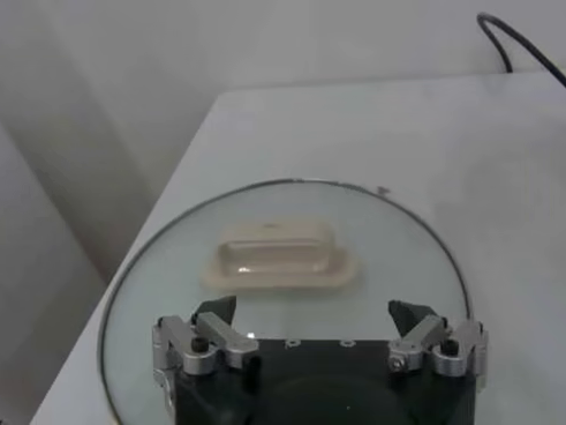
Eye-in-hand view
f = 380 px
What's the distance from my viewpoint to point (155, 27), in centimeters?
Around 56.5 centimeters.
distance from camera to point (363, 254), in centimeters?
32.2 centimeters from the camera.
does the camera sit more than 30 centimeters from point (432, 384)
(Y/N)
N
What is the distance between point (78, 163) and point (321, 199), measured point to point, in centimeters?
Somewhere around 56.8 centimeters.
